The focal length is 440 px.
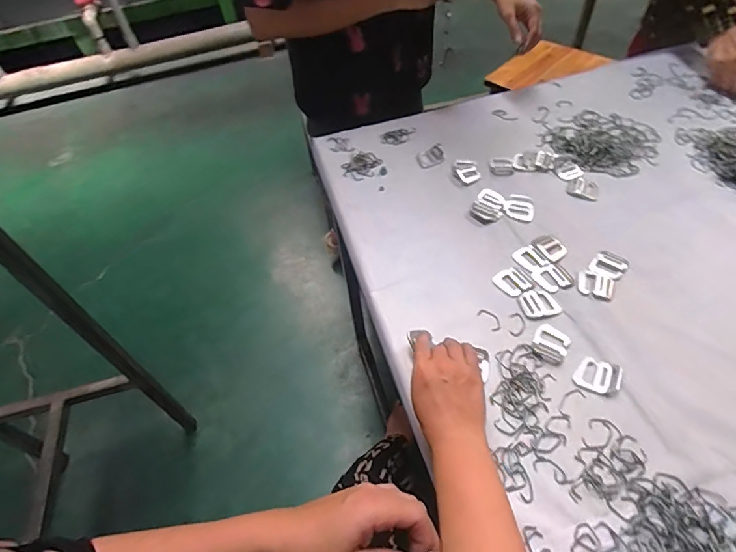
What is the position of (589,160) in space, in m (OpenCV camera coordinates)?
(0.376, -0.196, 0.756)

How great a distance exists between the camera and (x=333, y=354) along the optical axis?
4.795ft

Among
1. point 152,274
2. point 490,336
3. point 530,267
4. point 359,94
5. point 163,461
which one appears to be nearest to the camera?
point 490,336

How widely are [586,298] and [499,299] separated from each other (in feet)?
0.36

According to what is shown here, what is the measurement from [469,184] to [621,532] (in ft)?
1.70

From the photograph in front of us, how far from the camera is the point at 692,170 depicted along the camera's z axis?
2.408ft

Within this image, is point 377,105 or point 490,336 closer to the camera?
point 490,336

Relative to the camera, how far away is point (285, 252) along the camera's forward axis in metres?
1.76

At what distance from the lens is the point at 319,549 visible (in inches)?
12.73

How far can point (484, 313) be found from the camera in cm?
57.8

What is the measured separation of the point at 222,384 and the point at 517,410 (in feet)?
3.83

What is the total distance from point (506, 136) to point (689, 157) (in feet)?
1.00

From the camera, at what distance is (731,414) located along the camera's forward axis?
0.47 metres

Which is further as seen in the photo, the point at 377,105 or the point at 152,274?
the point at 152,274

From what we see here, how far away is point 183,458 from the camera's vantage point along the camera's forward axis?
132.0 cm

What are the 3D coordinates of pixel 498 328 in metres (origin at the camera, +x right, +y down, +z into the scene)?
(0.165, 0.066, 0.561)

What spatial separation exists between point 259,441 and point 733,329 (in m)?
1.16

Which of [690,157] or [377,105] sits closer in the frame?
[690,157]

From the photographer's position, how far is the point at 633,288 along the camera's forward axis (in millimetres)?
587

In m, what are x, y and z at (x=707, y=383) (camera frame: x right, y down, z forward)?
(0.379, 0.120, 0.497)

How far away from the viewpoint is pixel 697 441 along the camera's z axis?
0.46m

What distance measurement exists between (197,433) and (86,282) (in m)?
0.82

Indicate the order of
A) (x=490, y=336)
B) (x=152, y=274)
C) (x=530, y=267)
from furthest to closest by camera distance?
(x=152, y=274) → (x=530, y=267) → (x=490, y=336)
